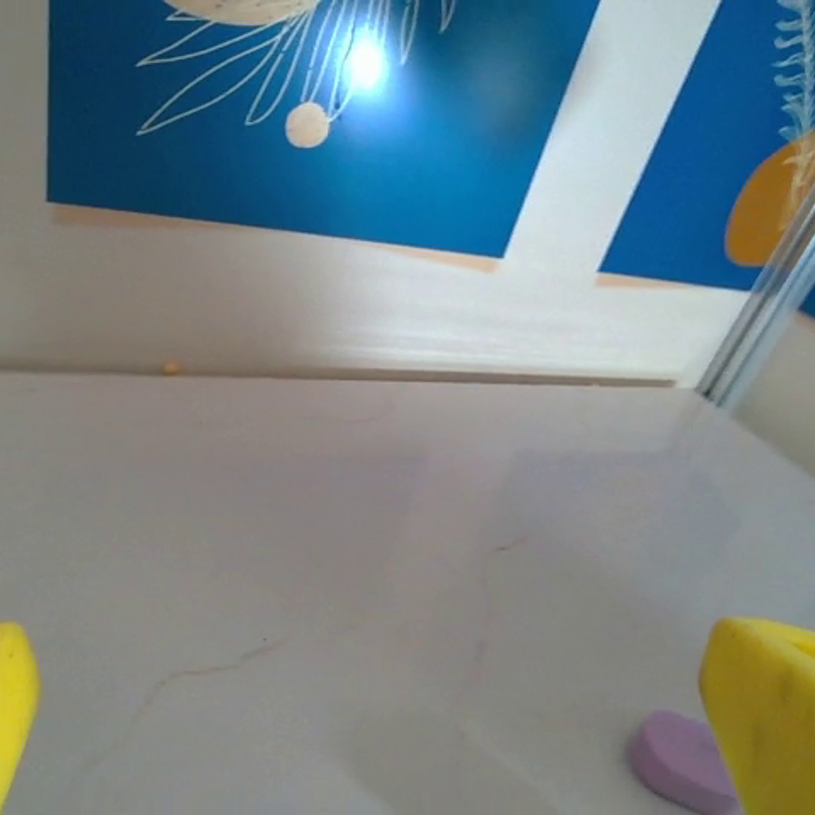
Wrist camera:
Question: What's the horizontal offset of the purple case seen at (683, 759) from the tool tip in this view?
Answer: Should be 167 millimetres to the right.

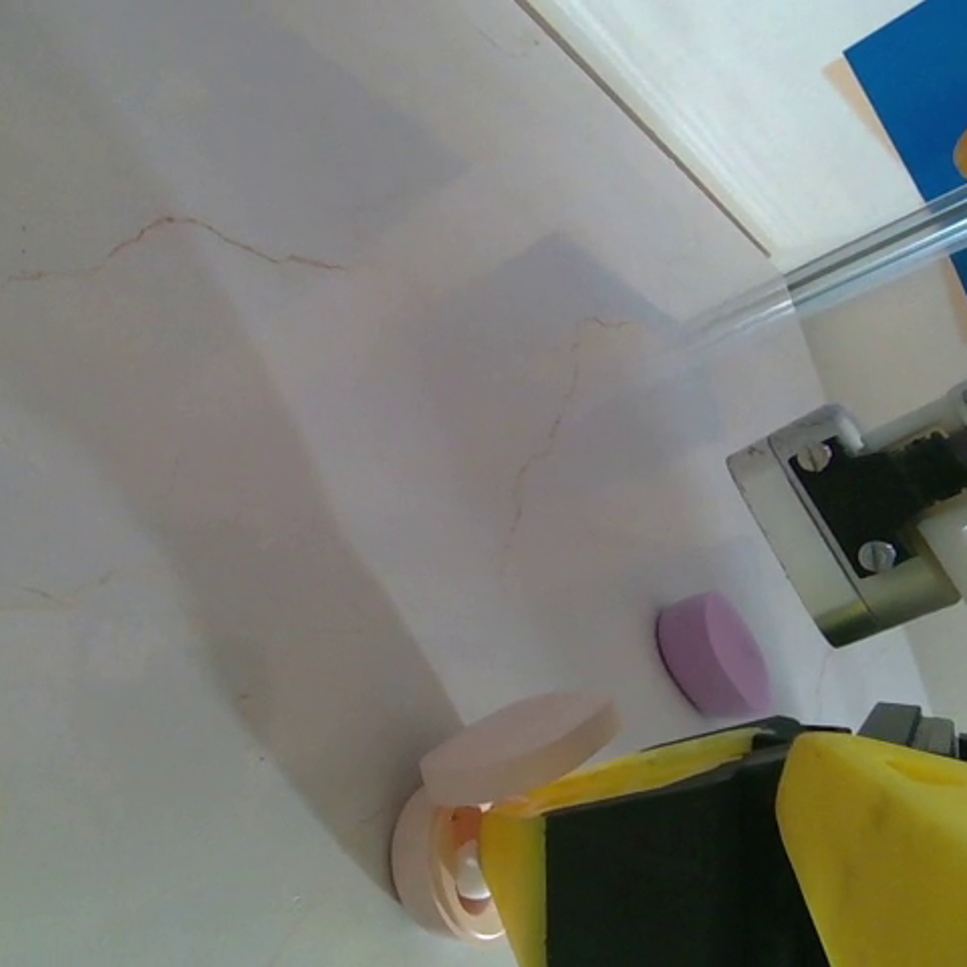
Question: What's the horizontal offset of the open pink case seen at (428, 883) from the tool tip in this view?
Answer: Should be 12 millimetres to the right.

